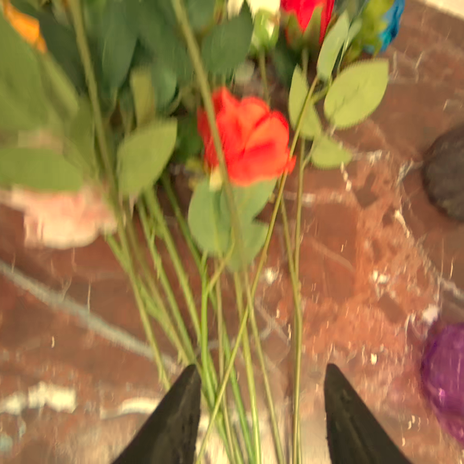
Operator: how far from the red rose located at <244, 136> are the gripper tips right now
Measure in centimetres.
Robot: 14.0
